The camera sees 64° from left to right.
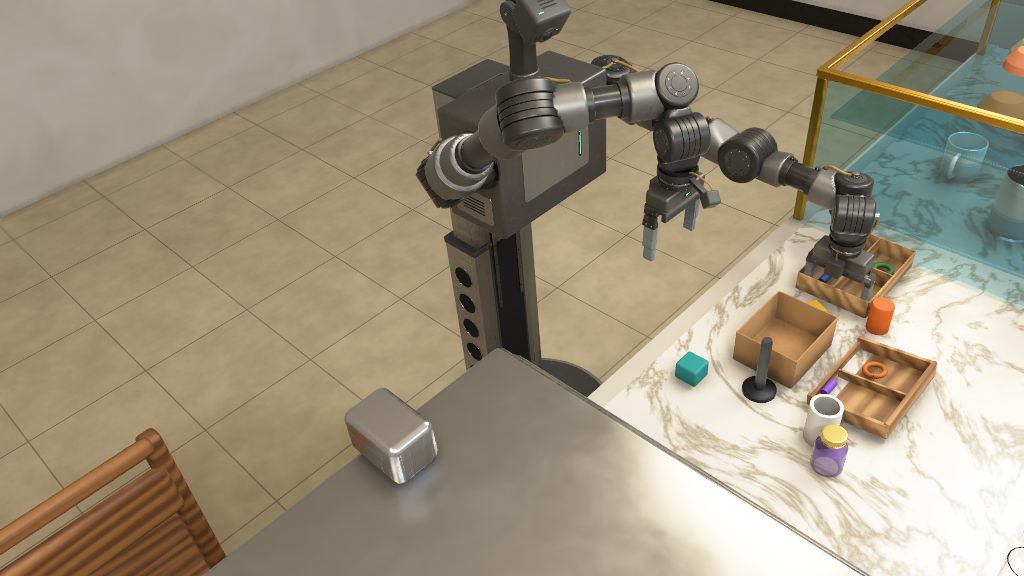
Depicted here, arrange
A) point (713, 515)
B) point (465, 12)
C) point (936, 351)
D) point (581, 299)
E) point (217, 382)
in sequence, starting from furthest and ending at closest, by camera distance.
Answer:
point (465, 12) → point (581, 299) → point (217, 382) → point (936, 351) → point (713, 515)

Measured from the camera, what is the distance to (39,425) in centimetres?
295.8

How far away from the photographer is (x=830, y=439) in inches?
53.72

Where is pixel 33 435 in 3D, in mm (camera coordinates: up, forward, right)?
(-525, 2923, -1704)

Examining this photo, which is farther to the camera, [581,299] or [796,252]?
[581,299]

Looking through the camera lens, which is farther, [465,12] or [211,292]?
[465,12]

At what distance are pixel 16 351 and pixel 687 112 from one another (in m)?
3.036

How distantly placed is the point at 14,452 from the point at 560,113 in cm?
254.7

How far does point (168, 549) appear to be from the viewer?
1990mm

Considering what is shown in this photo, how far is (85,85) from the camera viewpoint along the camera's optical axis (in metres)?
4.091

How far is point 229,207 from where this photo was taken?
13.015ft

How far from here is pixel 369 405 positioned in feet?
2.922

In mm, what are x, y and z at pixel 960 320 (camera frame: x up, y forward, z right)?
(-66, 1675, 915)

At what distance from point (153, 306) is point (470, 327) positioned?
71.16 inches

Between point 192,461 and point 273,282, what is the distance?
94.3 cm

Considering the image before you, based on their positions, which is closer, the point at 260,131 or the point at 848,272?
the point at 848,272

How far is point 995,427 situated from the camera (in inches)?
57.68

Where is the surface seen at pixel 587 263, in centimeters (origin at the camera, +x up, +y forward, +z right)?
(10.2, 342.6, 31.5)

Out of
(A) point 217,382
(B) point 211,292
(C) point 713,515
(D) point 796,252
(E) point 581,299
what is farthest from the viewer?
(B) point 211,292

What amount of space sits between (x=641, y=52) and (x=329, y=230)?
2.300 metres

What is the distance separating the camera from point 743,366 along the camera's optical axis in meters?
1.625

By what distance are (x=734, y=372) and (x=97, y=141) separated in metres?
3.802

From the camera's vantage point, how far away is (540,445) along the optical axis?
90.7 centimetres
